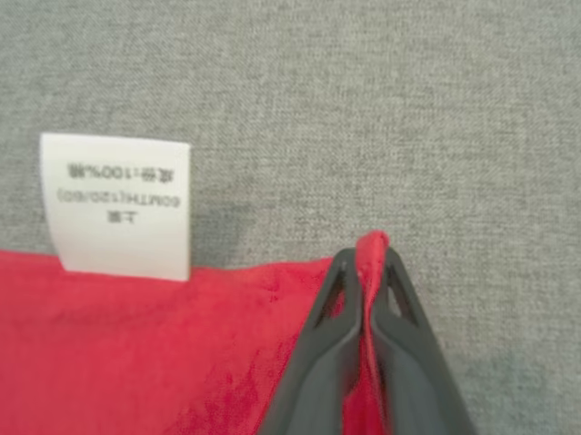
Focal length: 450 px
Depth estimate for the surface at column 401, row 6, please. Answer in m. 0.134 meters.
From this vantage point, how far off is the white care label seen at column 115, row 204? Answer in m. 0.094 meters.
At what distance from the camera does the surface at column 538, row 234 appear? Answer in m. 0.102 meters.
